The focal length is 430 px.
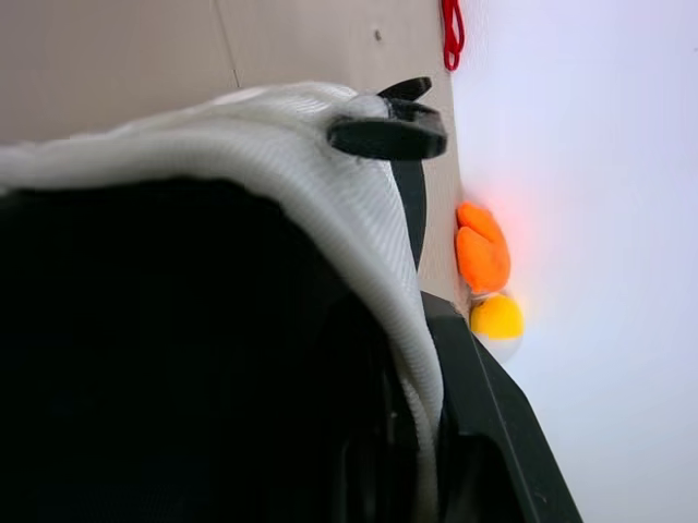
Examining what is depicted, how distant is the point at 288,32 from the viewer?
0.153 meters

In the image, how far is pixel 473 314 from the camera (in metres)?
0.533

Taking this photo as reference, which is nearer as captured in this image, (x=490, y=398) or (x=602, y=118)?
(x=490, y=398)

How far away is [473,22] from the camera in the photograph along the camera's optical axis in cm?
42.5

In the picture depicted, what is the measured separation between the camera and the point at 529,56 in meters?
0.423

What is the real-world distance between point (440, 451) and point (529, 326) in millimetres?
523

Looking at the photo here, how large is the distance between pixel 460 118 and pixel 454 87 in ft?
0.107

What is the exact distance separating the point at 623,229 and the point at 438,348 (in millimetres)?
489

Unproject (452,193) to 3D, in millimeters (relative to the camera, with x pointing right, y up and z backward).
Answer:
(105, 71, -445)

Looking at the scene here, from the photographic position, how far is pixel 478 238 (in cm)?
45.1

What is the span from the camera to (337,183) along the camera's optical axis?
0.204 feet

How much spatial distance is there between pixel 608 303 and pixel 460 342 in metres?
0.515

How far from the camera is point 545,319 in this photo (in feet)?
1.717

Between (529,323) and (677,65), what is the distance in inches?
11.96

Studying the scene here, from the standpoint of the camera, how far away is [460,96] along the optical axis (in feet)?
1.500

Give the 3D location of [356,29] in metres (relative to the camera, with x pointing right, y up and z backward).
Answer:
(0.002, 0.114, -0.208)

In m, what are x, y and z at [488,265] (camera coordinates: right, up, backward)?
(0.146, -0.004, -0.455)

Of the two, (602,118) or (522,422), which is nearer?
(522,422)

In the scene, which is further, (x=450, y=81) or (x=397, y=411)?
(x=450, y=81)

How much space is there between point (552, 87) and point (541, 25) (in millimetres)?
59

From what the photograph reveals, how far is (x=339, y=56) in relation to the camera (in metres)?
0.187
